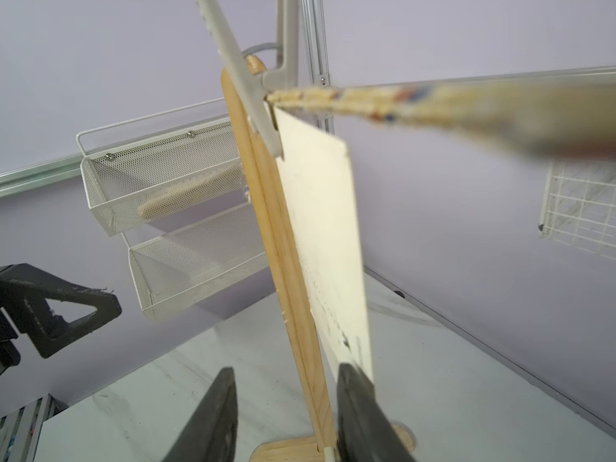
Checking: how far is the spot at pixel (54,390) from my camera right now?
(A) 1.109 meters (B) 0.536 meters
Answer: (B)
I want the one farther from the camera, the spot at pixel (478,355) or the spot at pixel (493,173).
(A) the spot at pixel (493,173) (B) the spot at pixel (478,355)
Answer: (B)
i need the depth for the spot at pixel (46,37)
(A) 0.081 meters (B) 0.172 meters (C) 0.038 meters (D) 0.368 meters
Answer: (D)
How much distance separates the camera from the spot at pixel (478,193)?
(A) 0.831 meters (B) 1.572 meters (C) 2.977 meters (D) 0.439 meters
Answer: (D)
